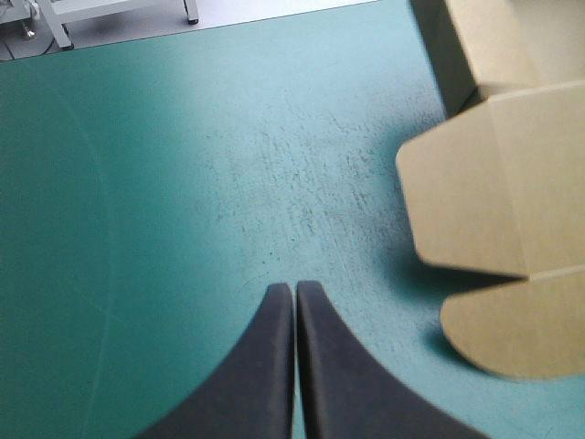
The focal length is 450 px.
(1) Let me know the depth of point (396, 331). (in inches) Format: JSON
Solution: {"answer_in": 17.8}
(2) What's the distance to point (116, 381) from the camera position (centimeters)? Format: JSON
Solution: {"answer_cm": 43.1}
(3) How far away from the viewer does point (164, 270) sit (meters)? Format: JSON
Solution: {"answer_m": 0.495}
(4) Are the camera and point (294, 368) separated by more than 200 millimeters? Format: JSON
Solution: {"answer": false}
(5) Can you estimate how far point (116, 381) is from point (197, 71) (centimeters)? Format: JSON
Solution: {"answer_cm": 44.1}
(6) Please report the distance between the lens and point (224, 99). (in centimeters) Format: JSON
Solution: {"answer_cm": 64.6}
